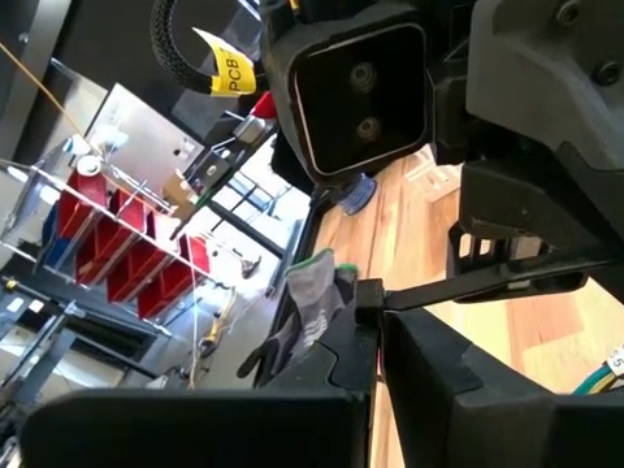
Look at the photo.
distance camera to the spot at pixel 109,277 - 375 cm
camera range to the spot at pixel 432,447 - 7 cm
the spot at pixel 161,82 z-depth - 339 cm
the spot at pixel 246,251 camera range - 363 cm
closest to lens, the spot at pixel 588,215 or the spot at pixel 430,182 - the spot at pixel 588,215
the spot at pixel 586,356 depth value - 24 cm
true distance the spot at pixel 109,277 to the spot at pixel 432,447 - 409 cm
